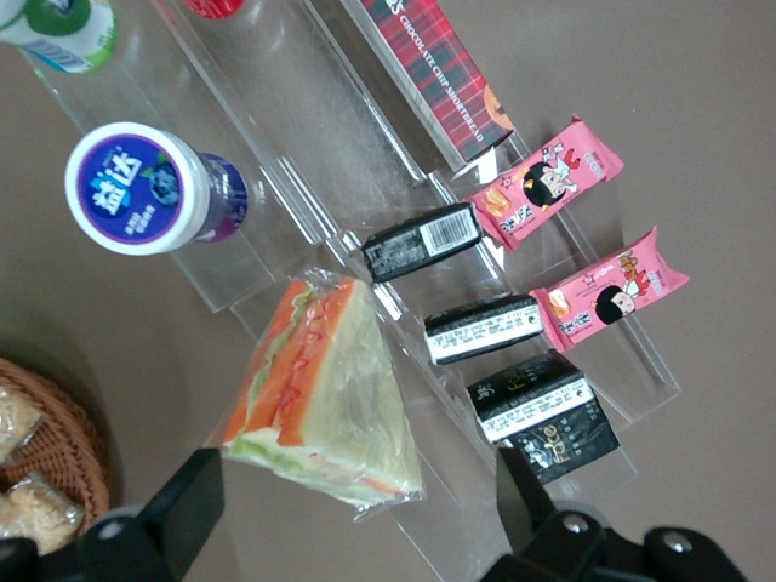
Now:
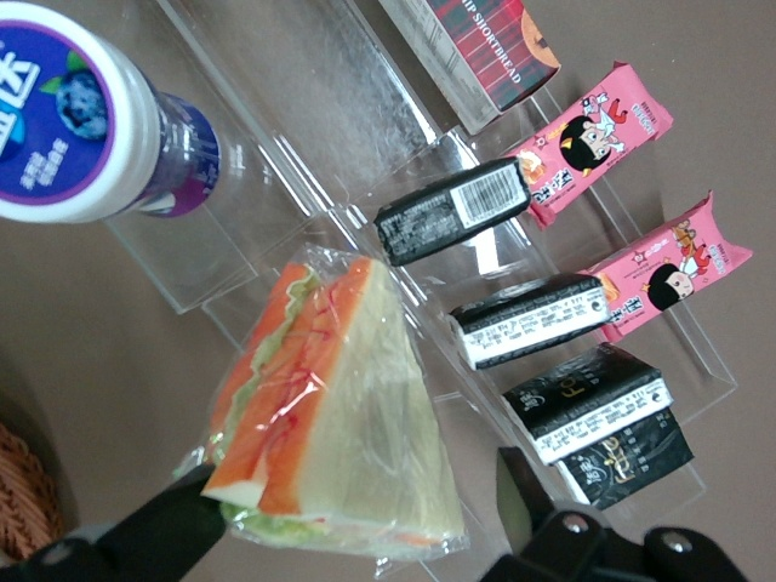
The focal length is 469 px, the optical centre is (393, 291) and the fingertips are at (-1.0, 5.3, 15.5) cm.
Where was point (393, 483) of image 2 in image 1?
[364, 440]
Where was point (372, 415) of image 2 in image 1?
[351, 393]
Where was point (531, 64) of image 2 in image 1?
[491, 127]
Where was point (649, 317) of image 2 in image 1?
[596, 329]
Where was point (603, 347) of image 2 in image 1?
[548, 352]
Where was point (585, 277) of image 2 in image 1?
[524, 296]
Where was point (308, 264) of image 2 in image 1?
[308, 282]
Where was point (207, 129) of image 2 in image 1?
[239, 180]
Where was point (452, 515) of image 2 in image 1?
[411, 471]
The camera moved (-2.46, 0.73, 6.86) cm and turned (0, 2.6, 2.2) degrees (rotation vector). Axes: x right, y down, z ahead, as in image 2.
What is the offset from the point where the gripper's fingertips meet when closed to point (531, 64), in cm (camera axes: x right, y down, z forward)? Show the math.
In image 1: (491, 127)
Lens distortion: small
With the camera's turn undone = (491, 127) rotated by (0, -2.6, -2.2) degrees = (463, 125)
Shift in x = 463 - 531 = -68 px
Pixels from centre = 463 - 393 = 70 px
Depth = (focal length * move right - pixels from centre * move ahead) / shift = (469 * (-2.46) - 70 * 6.86) / (-68) = (-1153.74 - 480.2) / (-68) = -1633.94 / (-68) = 24.0 cm
Right of the camera ≈ 7.2 cm
Down from the camera ≈ -11.7 cm
From the fingertips = (right, down, depth) - fingertips = (7.2, -11.7, 24.0) - (-1.0, 5.3, 15.5) = (8.2, -17.0, 8.5) cm
Between the fingers? no
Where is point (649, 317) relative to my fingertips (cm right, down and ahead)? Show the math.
In image 1: (596, 329)
Lens distortion: small
With the camera's turn undone = (596, 329) rotated by (0, -2.6, -2.2) degrees = (572, 321)
Shift in x = 572 - 649 = -77 px
Pixels from centre = 572 - 393 = 179 px
Depth = (focal length * move right - pixels from centre * move ahead) / shift = (469 * (-2.46) - 179 * 6.86) / (-77) = (-1153.74 - 1227.94) / (-77) = -2381.68 / (-77) = 30.9 cm
Right of the camera = (x - centre x) * depth / focal length = (649 - 393) * 30.9 / 469 = 16.9 cm
Down from the camera = (y - centre y) * depth / focal length = (317 - 291) * 30.9 / 469 = 1.7 cm
From the fingertips = (right, down, depth) - fingertips = (16.9, 1.7, 30.9) - (-1.0, 5.3, 15.5) = (17.9, -3.6, 15.4) cm
Between the fingers? no
